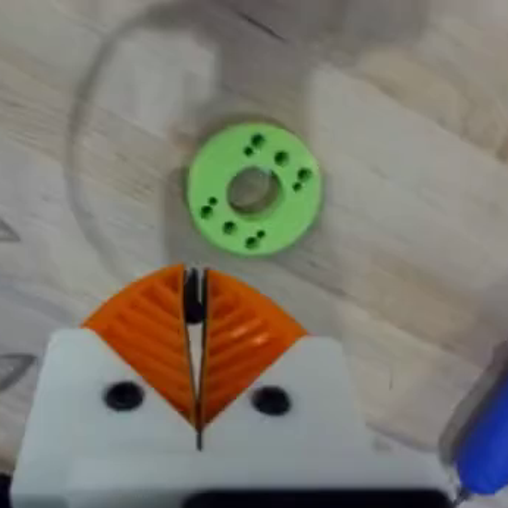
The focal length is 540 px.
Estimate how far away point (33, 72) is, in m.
0.346
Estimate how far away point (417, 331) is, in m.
0.414
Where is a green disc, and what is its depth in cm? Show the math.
Pixel: (251, 147)
Endpoints: (187, 189), (320, 189)
Size in the image = 320 - 187 = 133 px
Physical size ≈ 8.8 cm
Distance = focal length * physical size / size in the image = 540 * 8.8 / 133 = 35.7 cm
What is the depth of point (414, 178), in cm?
37.2
